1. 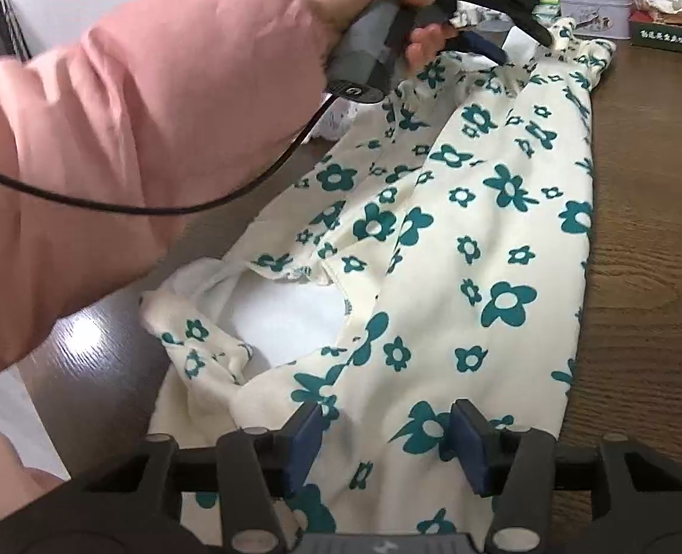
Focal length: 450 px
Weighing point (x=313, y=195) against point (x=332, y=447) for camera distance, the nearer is point (x=332, y=447).
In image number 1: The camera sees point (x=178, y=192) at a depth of 0.222 m.
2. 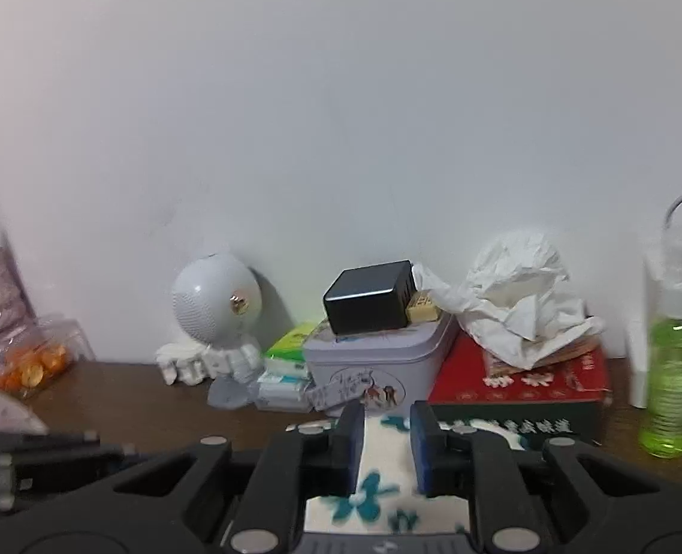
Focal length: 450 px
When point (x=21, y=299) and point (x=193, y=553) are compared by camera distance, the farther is point (x=21, y=299).
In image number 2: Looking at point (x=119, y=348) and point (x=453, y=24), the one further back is point (x=119, y=348).
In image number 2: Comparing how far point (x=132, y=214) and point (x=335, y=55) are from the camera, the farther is point (x=132, y=214).
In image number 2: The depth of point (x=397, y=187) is 0.315 m.
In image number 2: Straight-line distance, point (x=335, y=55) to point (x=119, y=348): 0.511 m.
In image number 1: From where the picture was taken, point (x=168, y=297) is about 0.227 m away.
